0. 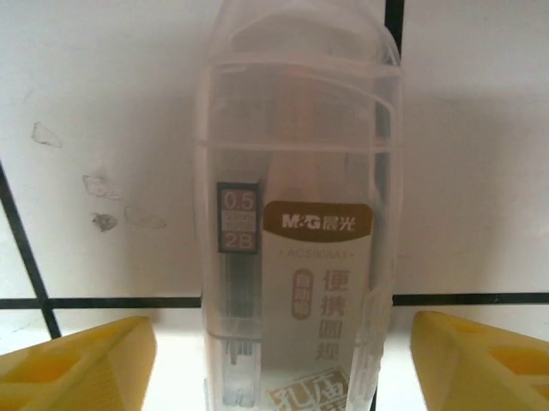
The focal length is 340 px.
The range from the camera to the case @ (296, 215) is 73 millimeters.
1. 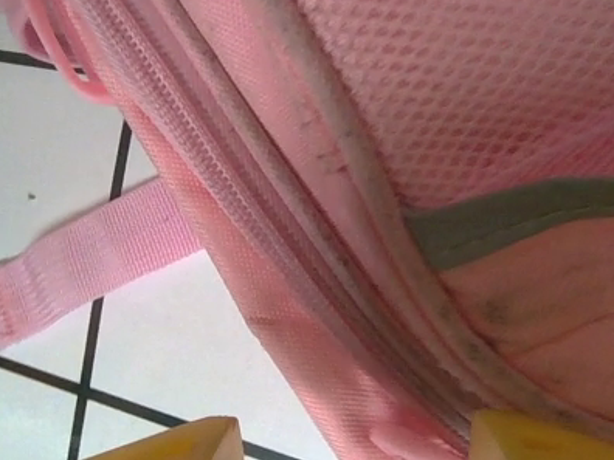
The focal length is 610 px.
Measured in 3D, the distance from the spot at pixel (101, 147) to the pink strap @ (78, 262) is 37 millimeters.
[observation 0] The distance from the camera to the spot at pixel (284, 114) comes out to 71 millimeters.
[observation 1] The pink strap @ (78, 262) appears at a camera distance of 198 millimeters.
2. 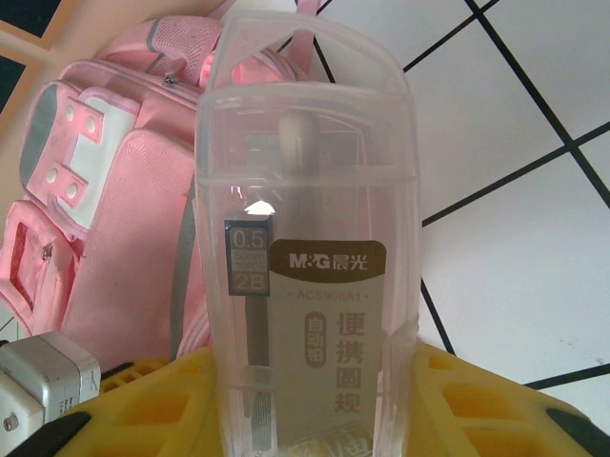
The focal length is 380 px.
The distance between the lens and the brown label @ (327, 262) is 74 millimeters.
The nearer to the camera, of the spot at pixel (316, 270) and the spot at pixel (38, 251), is the spot at pixel (316, 270).
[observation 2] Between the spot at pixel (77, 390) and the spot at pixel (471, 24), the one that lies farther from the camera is the spot at pixel (471, 24).
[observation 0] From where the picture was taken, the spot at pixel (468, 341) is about 73 millimeters away.
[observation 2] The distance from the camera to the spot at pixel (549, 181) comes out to 191 millimeters.
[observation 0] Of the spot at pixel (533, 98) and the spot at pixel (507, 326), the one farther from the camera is the spot at pixel (507, 326).
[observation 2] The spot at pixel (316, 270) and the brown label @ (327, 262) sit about 3 millimeters from each other.
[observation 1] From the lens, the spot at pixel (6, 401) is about 209 millimeters away.
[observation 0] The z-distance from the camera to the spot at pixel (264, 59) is 72 millimeters.
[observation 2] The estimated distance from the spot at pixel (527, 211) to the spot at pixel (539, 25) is 103 millimeters.
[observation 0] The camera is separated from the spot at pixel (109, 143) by 86 millimeters.
